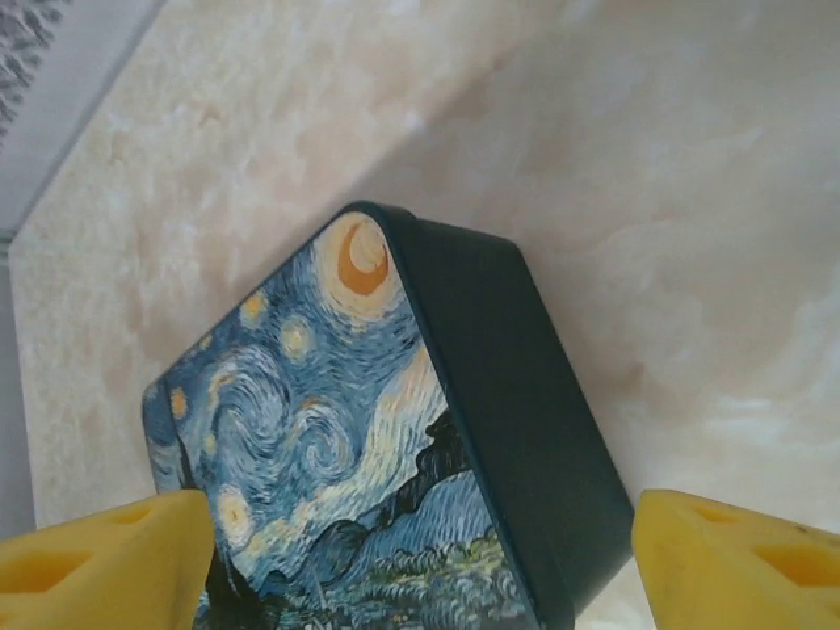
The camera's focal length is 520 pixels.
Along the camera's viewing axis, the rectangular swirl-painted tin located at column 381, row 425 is 13.9 cm out.
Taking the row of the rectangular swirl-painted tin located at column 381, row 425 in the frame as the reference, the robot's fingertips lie below it.
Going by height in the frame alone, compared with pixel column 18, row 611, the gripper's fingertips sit higher.
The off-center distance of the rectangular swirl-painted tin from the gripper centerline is 1.1 cm left.
